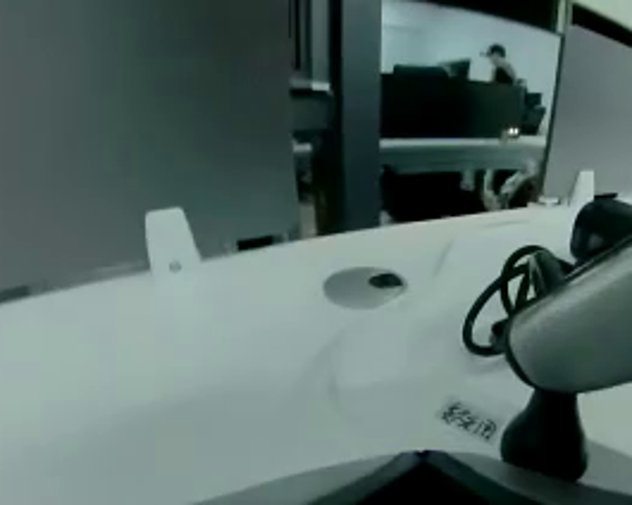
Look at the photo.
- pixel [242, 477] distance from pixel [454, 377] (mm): 117
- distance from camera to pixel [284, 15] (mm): 277
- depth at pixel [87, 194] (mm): 292
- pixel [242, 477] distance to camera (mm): 138
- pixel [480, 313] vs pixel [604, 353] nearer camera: pixel [604, 353]
